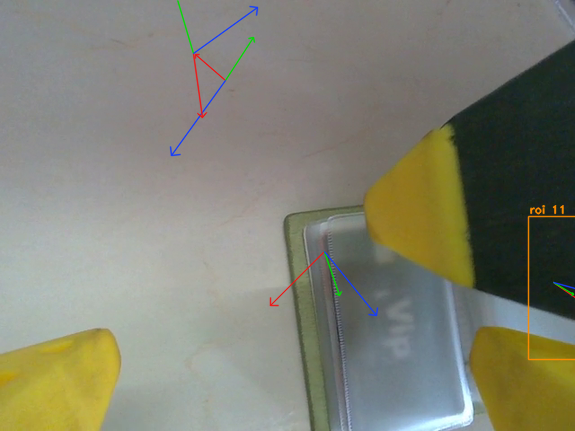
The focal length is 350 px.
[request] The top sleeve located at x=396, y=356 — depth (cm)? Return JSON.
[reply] {"answer_cm": 14.9}
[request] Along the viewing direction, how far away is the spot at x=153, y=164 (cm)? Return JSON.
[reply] {"answer_cm": 14.8}
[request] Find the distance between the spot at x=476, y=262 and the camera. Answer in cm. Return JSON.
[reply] {"answer_cm": 7.0}
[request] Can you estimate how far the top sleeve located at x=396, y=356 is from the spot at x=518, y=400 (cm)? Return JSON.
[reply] {"answer_cm": 7.6}
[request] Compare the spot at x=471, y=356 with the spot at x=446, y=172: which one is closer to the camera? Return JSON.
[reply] {"answer": "spot at x=446, y=172"}
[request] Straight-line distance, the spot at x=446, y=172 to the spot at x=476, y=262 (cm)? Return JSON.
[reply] {"answer_cm": 1.9}
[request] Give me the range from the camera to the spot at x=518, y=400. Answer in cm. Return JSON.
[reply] {"answer_cm": 7.6}
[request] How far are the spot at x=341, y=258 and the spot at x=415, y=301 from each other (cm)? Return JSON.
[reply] {"answer_cm": 3.9}
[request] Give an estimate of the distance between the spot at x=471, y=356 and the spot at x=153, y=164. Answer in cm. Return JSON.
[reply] {"answer_cm": 13.3}
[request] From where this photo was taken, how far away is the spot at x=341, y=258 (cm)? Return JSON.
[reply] {"answer_cm": 15.0}
